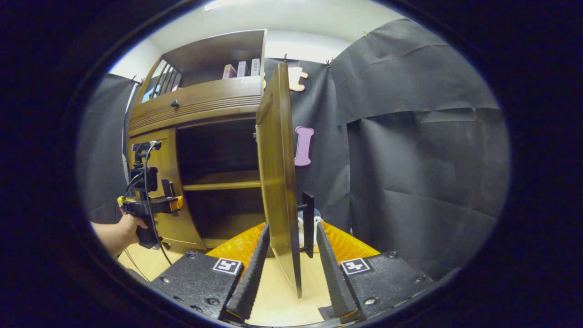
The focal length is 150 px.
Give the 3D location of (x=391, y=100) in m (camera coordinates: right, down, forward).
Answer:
(0.574, -0.439, 0.618)

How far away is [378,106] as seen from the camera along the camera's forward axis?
730mm

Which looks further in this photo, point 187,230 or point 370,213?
point 370,213

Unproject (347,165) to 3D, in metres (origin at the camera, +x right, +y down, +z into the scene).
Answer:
(0.482, -0.023, 1.216)

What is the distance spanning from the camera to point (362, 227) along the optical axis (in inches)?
39.09

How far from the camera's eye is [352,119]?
39.88 inches

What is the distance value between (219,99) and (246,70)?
18.26 inches

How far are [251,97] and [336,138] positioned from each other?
0.958 metres

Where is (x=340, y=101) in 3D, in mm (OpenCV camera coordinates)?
(425, -654, 1120)

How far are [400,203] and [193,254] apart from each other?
887mm

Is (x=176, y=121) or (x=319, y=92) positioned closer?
(x=176, y=121)

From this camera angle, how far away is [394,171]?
2.230 ft

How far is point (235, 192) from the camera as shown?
0.789m

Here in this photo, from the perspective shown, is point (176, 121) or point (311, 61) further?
point (311, 61)

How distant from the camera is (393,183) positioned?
69.0 centimetres

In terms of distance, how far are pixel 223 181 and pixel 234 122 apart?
0.237 metres

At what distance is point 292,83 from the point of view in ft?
3.860

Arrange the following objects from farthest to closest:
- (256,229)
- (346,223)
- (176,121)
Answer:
(346,223), (176,121), (256,229)

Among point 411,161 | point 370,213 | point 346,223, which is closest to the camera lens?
point 411,161

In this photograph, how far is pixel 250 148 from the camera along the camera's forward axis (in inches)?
29.41

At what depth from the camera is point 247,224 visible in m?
0.675

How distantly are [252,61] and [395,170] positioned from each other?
108.7 cm

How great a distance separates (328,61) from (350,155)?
1.166m
